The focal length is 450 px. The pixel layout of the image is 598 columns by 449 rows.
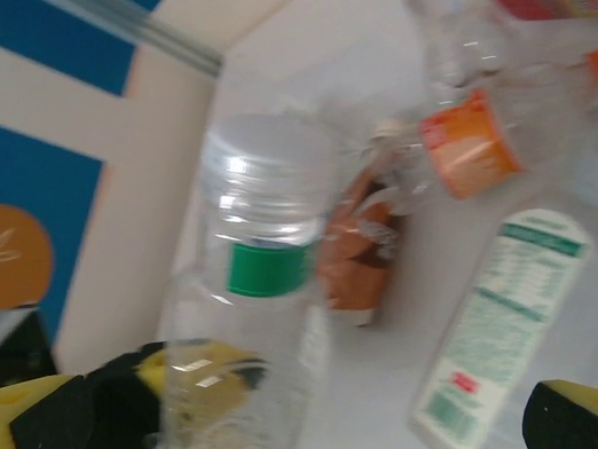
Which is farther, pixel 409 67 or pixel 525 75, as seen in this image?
pixel 409 67

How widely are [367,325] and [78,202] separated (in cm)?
52.2

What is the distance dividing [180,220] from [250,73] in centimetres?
27.5

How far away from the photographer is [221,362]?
0.509 feet

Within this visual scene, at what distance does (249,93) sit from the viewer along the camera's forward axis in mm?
662

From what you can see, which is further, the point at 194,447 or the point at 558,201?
the point at 558,201

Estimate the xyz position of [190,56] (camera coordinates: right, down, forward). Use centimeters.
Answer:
(-18.9, -29.3, 79.4)

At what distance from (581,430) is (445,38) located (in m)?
0.291

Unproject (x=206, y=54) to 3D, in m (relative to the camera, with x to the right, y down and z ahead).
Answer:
(-0.163, -0.301, 0.805)

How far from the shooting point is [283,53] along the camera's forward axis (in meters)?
0.606

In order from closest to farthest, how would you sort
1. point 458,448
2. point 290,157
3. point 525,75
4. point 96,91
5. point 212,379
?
1. point 290,157
2. point 212,379
3. point 458,448
4. point 525,75
5. point 96,91

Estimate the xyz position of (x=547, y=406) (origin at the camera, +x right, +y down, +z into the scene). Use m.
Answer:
(0.048, 0.035, 0.085)

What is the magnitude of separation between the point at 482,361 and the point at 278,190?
13.8cm

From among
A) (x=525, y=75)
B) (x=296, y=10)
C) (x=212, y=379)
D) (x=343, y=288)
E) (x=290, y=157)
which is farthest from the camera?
(x=296, y=10)

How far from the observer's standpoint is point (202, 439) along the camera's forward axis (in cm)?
16.6

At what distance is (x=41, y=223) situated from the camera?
651mm

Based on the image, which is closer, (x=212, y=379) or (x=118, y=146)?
(x=212, y=379)

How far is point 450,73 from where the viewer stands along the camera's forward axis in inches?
11.85

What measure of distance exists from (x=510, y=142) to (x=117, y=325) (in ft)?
2.094

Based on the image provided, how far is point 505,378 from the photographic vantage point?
19.7cm

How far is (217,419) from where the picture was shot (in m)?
0.164

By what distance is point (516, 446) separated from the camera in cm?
24.4

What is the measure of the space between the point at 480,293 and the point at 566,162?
0.325ft
